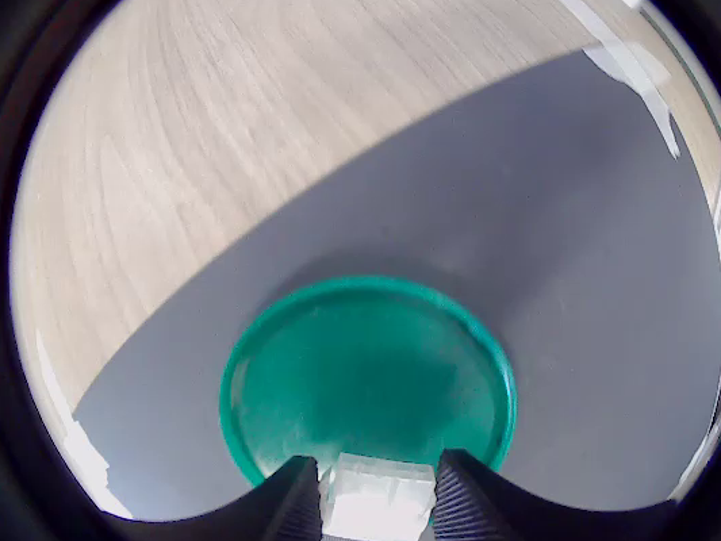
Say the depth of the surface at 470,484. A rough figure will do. 59mm.
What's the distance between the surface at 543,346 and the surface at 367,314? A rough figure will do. 57mm.
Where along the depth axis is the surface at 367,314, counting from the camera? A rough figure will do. 101mm.
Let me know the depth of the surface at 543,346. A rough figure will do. 107mm.
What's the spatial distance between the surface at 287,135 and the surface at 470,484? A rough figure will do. 102mm.
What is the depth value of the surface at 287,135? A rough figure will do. 104mm.
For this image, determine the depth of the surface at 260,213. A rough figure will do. 104mm.
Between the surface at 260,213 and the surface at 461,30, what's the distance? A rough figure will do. 95mm.
